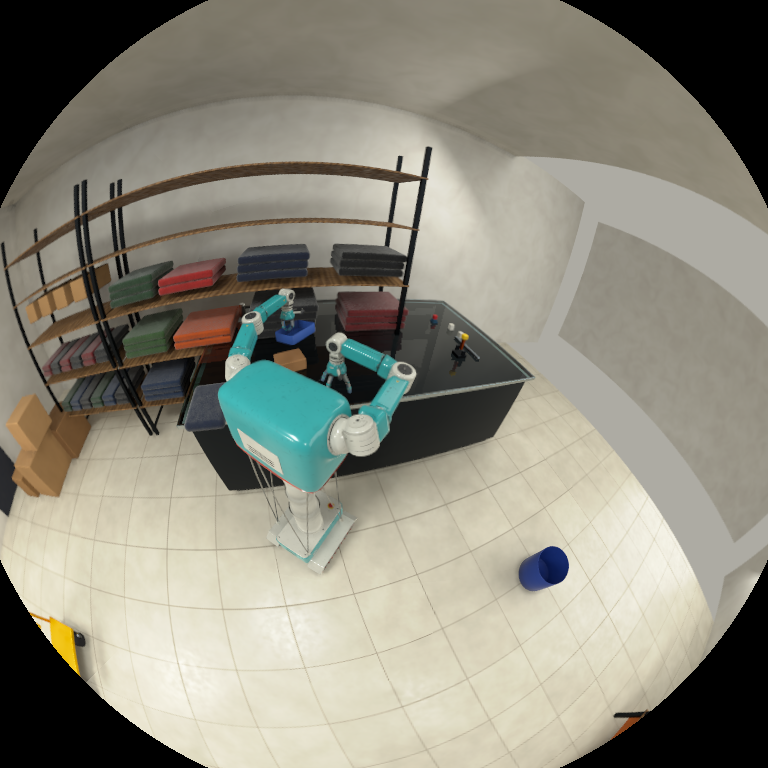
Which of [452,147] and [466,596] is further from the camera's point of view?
[452,147]

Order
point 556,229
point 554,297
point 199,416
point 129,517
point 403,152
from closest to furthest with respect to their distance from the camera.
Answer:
point 199,416, point 129,517, point 403,152, point 556,229, point 554,297

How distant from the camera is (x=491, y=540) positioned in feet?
5.277

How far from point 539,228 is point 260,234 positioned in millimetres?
4042

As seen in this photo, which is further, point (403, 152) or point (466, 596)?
point (403, 152)

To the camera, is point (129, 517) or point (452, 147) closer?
point (129, 517)

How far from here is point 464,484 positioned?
202.1 centimetres

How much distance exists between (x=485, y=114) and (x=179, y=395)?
12.748ft

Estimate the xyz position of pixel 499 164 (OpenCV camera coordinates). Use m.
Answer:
(1.539, -2.925, 2.245)

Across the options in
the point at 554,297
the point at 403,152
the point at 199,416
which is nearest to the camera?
the point at 199,416

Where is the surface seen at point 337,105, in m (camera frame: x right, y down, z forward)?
(-0.469, -2.809, 1.417)

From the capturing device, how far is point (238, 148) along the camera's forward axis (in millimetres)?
1420

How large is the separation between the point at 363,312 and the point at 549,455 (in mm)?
2465

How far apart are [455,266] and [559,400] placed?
250.8 cm

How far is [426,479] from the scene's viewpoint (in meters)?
2.031

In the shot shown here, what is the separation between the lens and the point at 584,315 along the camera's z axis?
15.427 feet

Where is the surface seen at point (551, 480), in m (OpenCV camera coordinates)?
(1.719, 0.990, 2.090)

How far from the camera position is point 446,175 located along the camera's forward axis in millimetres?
2259

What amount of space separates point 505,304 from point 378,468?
3466mm

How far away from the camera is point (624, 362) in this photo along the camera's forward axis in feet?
12.612

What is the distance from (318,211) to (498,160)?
2488 mm

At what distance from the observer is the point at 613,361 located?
162.30 inches

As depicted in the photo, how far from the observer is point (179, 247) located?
1.809 metres
